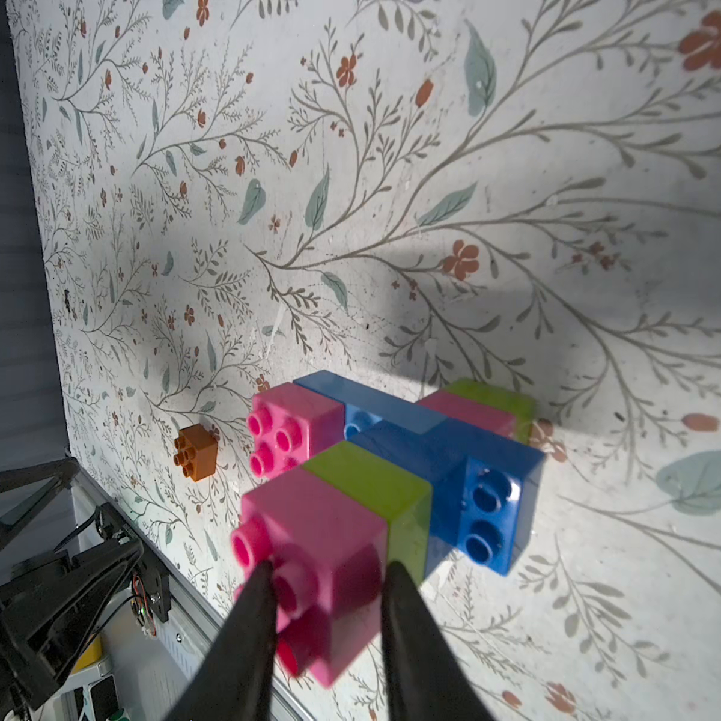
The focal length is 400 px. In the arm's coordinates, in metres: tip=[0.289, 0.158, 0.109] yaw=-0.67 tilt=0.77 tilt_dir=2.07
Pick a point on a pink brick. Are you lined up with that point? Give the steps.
Pink brick: at (319, 532)
Where the gripper would land if it went straight down: (338, 583)
Offset right in the picture ≈ -0.001 m
Offset up in the picture ≈ 0.016 m
Picture right, in the arm's axes = (cos(yaw), sin(yaw)) = (cos(-0.67), sin(-0.67)) = (0.784, -0.621)
Picture up, in the arm's axes = (-sin(yaw), cos(yaw)) = (0.621, 0.784)
Move = offset right × picture right + offset up × picture up = -0.001 × (0.784, -0.621) + 0.016 × (0.621, 0.784) = (0.009, 0.013) m
Target = tip + move = (0.289, 0.158) + (0.009, 0.013) = (0.298, 0.171) m
Length of the move = √(0.009² + 0.013²) = 0.016 m
Lined up (within 0.02 m)? 0.016 < 0.02, so yes
